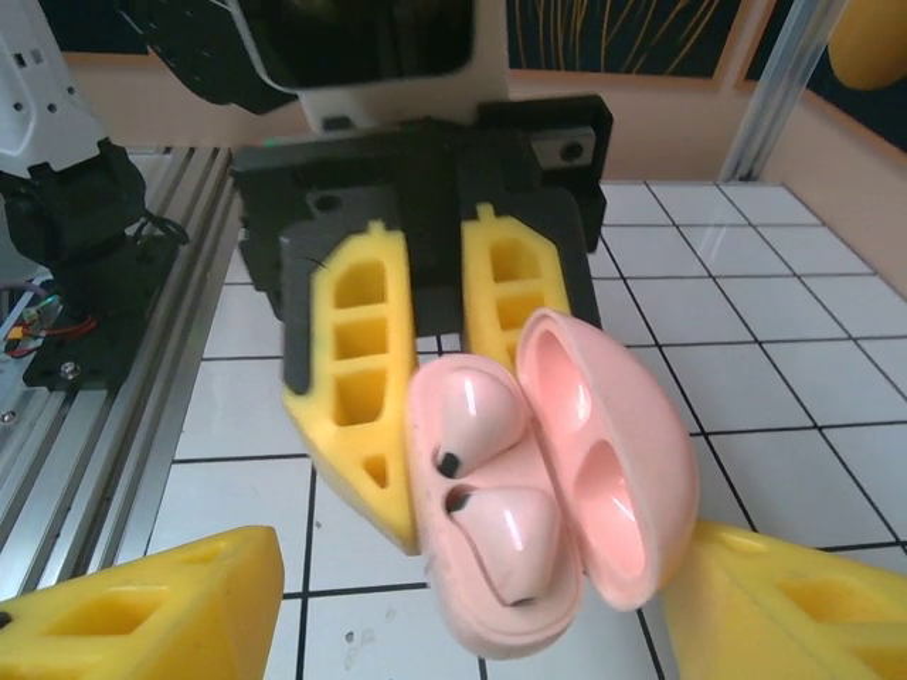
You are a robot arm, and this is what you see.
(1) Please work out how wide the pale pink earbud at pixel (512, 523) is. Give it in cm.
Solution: Best guess: 1.3 centimetres.
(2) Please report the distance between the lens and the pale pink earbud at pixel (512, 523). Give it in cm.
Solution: 7.5 centimetres, roughly.
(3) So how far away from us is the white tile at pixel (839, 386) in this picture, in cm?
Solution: It's roughly 48.9 centimetres from the lens.
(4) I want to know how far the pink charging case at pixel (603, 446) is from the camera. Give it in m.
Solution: About 0.081 metres from the camera.
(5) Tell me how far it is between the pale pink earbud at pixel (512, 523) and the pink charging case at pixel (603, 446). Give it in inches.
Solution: The distance is about 0.7 inches.
